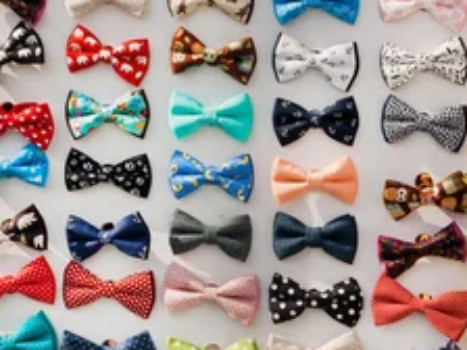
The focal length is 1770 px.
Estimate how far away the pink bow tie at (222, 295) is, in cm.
371.9
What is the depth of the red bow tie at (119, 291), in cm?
379.1
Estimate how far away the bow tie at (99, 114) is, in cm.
377.0
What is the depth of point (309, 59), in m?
3.637
